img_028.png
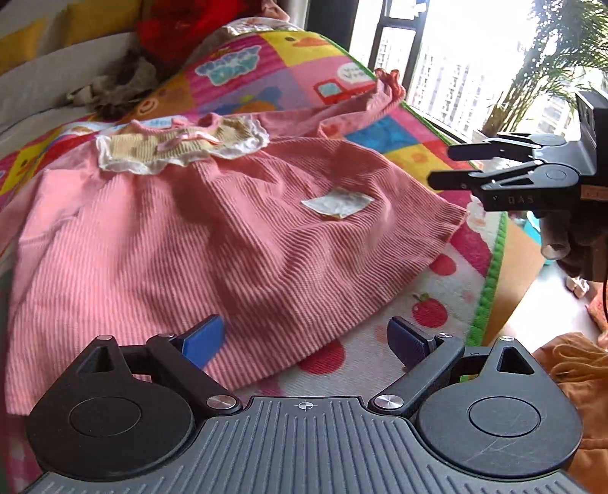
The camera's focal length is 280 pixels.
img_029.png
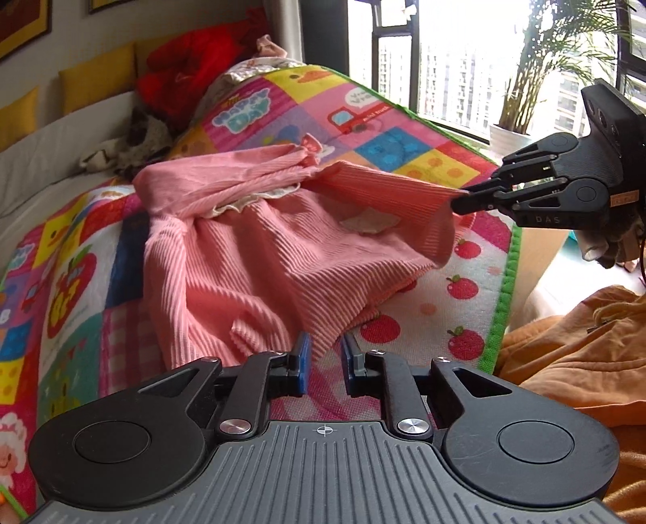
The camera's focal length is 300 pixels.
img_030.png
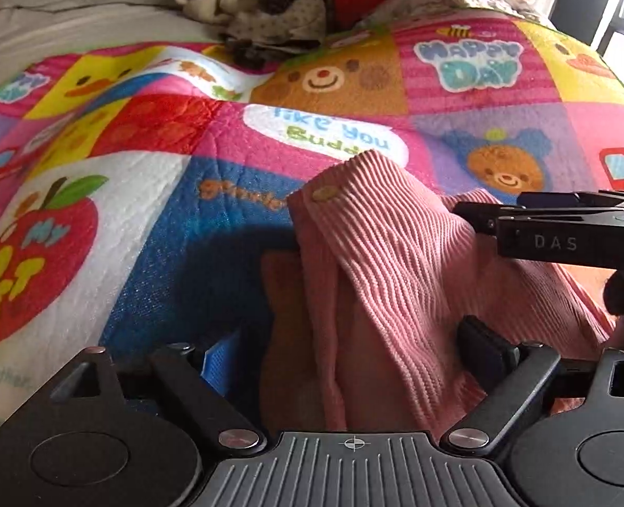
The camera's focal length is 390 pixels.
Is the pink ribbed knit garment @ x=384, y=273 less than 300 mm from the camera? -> Yes
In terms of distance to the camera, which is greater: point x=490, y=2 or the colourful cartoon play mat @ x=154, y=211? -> Point x=490, y=2
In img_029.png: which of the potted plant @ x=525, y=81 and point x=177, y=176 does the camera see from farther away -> The potted plant @ x=525, y=81
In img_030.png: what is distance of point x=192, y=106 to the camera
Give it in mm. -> 303 mm
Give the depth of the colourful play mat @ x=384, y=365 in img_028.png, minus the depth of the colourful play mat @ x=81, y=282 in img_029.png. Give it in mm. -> -117 mm
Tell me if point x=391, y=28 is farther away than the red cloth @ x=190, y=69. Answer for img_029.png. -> Yes
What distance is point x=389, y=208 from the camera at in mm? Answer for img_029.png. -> 313 mm
